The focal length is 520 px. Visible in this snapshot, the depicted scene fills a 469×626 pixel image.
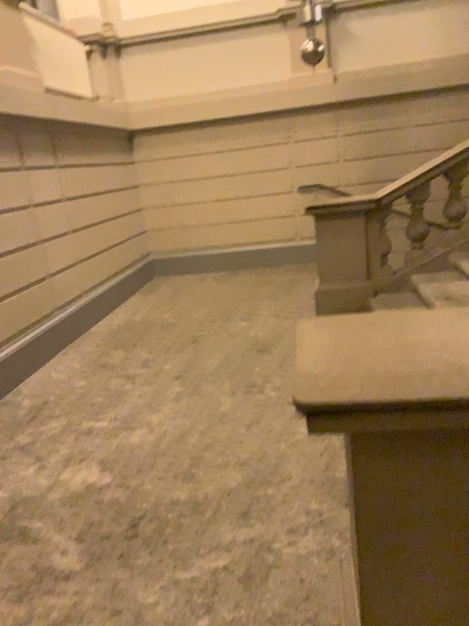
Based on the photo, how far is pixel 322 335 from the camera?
1146 mm

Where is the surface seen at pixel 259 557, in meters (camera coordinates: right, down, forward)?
(0.09, 0.89, 1.85)

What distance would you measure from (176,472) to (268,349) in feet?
5.03

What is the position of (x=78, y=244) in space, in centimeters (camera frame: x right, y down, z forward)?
(-148, -59, 495)

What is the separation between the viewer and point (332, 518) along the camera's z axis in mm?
1950

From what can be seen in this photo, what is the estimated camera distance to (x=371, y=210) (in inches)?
169

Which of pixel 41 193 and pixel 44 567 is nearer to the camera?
pixel 44 567

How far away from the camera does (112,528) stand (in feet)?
6.89

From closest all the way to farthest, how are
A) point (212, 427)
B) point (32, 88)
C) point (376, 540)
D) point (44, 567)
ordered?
1. point (376, 540)
2. point (44, 567)
3. point (212, 427)
4. point (32, 88)

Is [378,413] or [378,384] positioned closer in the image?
[378,384]

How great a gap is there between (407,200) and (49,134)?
314 centimetres

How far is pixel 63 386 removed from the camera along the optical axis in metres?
3.62

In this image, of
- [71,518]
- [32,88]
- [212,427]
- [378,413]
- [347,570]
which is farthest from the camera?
[32,88]

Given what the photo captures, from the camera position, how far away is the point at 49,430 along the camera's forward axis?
9.87 ft

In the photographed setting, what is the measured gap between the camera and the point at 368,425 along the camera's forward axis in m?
1.00

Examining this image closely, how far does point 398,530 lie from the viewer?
1.05 m

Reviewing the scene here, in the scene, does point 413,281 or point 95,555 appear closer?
point 95,555

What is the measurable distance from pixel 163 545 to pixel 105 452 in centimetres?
83

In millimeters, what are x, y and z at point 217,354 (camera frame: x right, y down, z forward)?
(-118, 356, 3826)

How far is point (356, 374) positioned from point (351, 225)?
352 cm

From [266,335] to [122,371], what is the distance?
1.15m

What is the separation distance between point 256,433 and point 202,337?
1.64m

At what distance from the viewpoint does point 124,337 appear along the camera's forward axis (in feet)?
14.7
